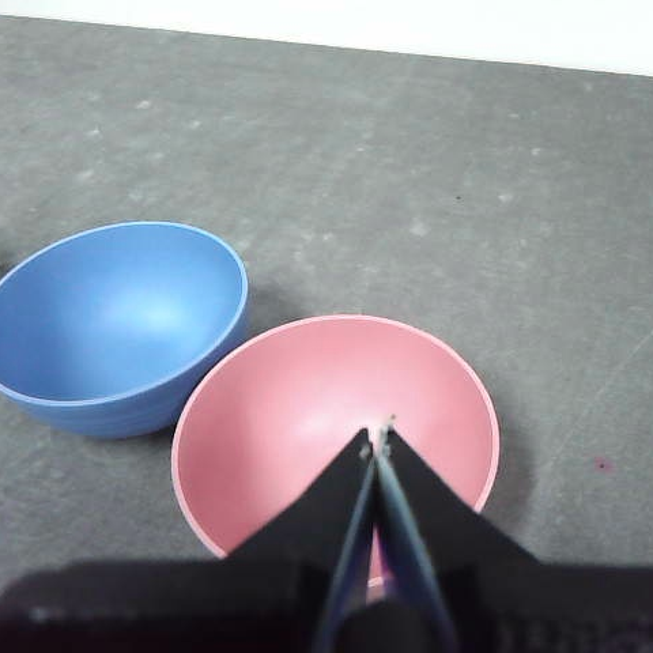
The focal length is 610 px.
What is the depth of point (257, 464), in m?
0.33
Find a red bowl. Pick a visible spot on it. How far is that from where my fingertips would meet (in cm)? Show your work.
Where the fingertips would meet: pixel (376, 443), depth ≈ 13.4 cm
Red bowl: pixel (279, 407), depth ≈ 34.3 cm
Forward = object depth − fingertip depth = 34.3 − 13.4 = 20.9 cm
Right of the fingertips ≈ -5.4 cm
Down from the fingertips ≈ 2.0 cm
Straight-line distance = √(forward² + right² + down²) = √(20.9² + (-5.4)² + 2.0²) = 21.7 cm
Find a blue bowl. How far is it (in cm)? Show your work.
Pixel: (101, 332)
Edge pixels: (32, 414), (192, 228)
Apparent span = √((192 − 32)² + (414 − 228)²) = 245 px
Physical span ≈ 14.8 cm
Distance = focal length × physical span ÷ apparent span = 610 × 14.8 ÷ 245 = 36.8 cm
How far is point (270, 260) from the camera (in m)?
0.48
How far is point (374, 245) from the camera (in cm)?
49.6
